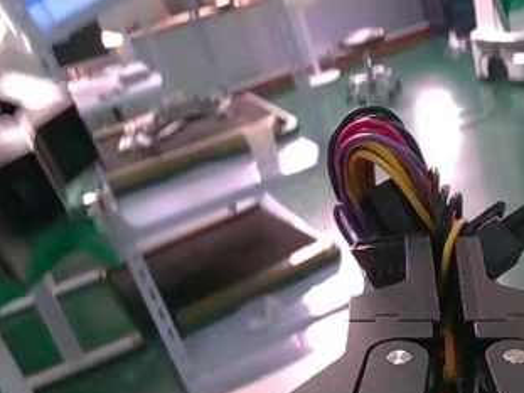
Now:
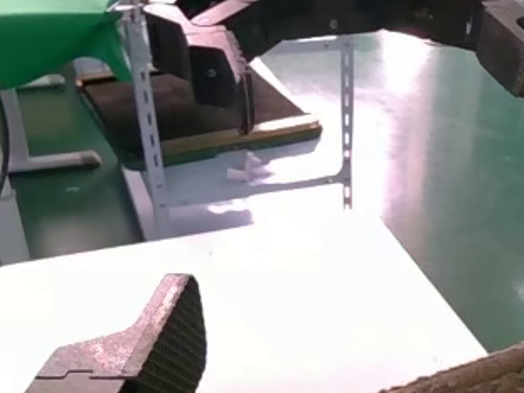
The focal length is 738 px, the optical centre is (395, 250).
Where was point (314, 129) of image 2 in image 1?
[331, 253]
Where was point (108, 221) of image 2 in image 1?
out of view
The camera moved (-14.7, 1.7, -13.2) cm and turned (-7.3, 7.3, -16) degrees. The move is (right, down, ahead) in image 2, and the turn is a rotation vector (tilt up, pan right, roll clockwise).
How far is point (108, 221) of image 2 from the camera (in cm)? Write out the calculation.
Same point in image 1: out of view, so can't triangulate
Depth by eye ≈ 236.2 cm
